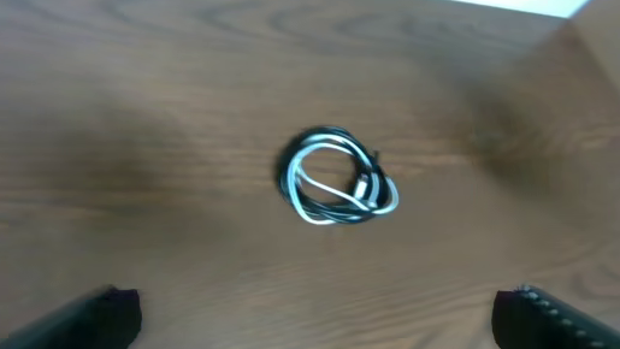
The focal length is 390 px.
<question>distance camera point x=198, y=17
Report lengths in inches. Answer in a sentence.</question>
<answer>It's about 19.1 inches away.</answer>
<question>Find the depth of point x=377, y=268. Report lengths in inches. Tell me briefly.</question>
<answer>16.4 inches.</answer>
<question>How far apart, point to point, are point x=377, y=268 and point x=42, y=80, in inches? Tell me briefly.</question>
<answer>Just about 15.0 inches.</answer>
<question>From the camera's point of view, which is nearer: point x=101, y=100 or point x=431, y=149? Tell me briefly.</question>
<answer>Closer: point x=101, y=100</answer>
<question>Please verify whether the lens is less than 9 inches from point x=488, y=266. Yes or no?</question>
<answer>No.</answer>
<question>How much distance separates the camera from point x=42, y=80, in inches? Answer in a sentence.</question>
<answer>Point x=42, y=80 sits about 14.8 inches away.</answer>
